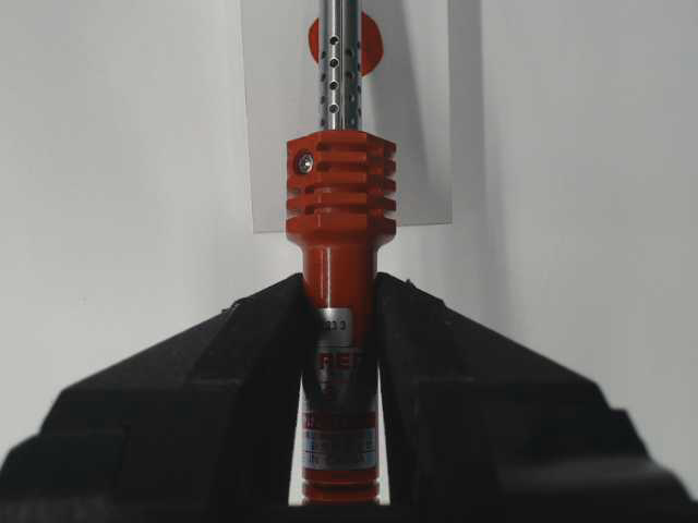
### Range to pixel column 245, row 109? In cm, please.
About 20.6 cm

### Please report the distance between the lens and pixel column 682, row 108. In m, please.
About 0.216 m

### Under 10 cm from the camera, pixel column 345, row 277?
No

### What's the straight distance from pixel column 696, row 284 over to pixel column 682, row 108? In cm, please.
About 5.5 cm

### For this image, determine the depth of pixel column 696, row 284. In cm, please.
About 22.2 cm

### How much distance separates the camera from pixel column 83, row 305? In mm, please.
About 209 mm

